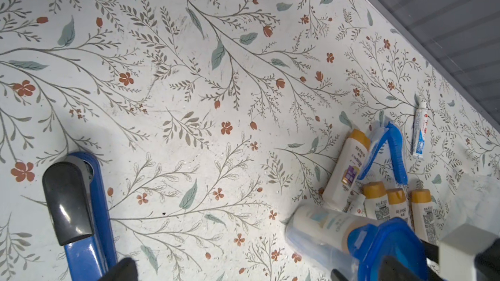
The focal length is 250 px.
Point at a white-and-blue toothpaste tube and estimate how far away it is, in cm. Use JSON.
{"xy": [422, 113], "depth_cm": 46.6}
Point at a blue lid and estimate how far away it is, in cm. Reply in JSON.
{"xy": [391, 239], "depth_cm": 21.4}
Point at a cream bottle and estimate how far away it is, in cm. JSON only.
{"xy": [354, 152], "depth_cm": 37.5}
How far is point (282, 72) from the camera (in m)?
0.364
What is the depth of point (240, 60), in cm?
33.8
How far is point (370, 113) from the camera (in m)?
0.431
